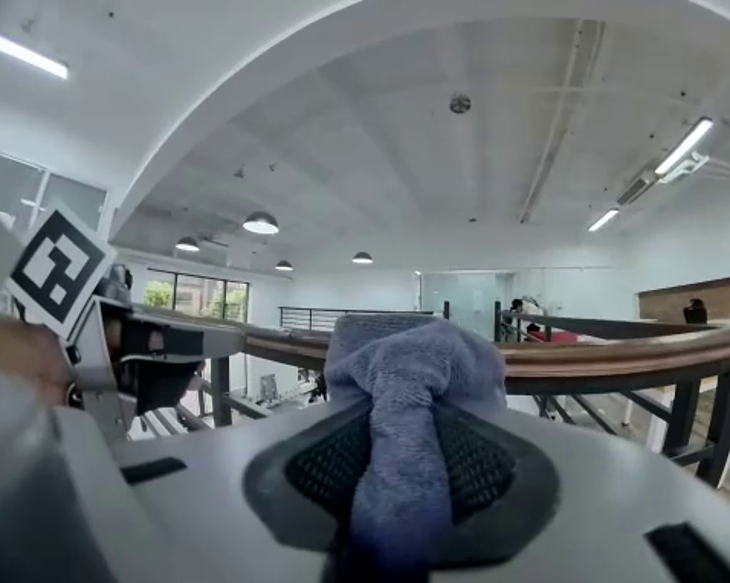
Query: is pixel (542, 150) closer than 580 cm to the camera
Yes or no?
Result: Yes
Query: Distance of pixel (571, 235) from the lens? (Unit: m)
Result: 4.503 m
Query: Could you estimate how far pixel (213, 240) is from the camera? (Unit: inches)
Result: 212.1 in
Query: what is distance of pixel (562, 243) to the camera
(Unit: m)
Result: 4.645 m
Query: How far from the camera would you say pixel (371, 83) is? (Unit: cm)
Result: 223.2 cm
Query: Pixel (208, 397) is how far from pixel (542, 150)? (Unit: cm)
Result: 1049.6 cm
